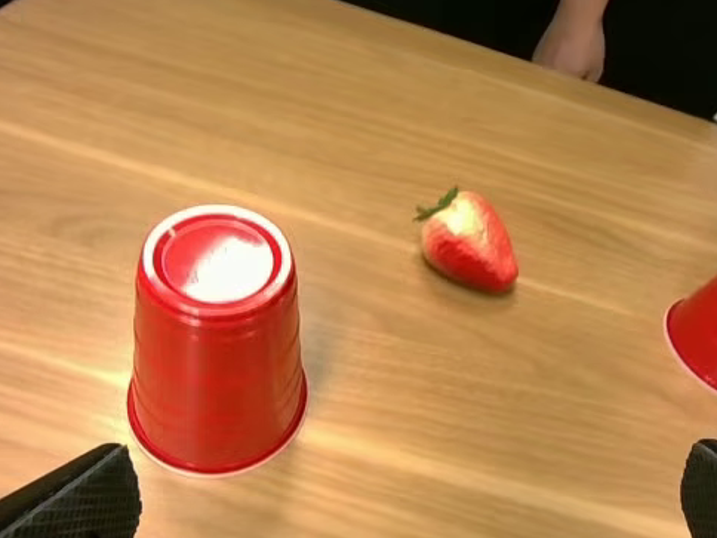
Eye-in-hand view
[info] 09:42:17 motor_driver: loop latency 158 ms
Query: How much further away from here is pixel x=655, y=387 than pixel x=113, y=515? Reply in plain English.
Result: The front-to-back separation from pixel x=113, y=515 back to pixel x=655, y=387 is 303 mm.
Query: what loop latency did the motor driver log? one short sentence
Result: the logged loop latency was 158 ms.
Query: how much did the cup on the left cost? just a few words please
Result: can't tell from a photo
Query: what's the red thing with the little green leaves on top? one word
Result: strawberry
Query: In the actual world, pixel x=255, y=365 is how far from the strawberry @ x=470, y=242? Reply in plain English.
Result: Pixel x=255, y=365 and the strawberry @ x=470, y=242 are 187 mm apart.
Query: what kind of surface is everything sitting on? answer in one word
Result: table
